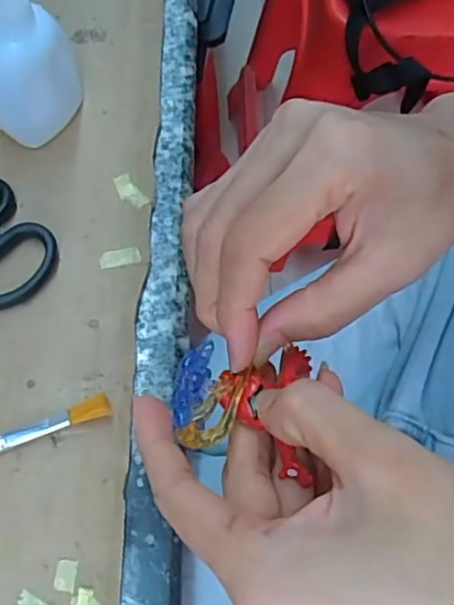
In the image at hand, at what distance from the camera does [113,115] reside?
310mm

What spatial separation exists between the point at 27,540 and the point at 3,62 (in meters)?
0.195

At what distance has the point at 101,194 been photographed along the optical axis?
294 millimetres

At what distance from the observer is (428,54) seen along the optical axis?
2.324 ft

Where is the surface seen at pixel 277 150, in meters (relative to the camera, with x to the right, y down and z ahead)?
(0.016, -0.050, 0.209)

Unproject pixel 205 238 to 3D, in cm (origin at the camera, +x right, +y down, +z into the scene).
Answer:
(-0.8, -2.2, 21.6)

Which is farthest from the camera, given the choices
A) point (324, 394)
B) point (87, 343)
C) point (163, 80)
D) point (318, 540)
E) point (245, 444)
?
point (163, 80)

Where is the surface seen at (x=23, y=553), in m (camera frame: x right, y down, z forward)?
(-0.080, 0.098, 0.232)

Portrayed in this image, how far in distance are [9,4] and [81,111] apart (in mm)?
74

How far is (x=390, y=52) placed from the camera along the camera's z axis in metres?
0.692

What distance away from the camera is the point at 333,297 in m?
0.214

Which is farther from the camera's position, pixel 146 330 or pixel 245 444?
pixel 146 330

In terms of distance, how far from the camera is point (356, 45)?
684 mm

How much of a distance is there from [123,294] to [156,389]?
0.148 ft

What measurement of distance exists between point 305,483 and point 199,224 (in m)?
0.097

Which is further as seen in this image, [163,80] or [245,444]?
[163,80]

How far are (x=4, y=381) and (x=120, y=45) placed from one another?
0.186m

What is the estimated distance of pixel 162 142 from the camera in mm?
314

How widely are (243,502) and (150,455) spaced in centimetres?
3.4

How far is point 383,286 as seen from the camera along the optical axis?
0.214 meters

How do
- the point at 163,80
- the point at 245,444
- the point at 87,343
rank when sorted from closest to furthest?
the point at 245,444 < the point at 87,343 < the point at 163,80

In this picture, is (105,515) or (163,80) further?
(163,80)

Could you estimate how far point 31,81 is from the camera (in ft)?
0.864
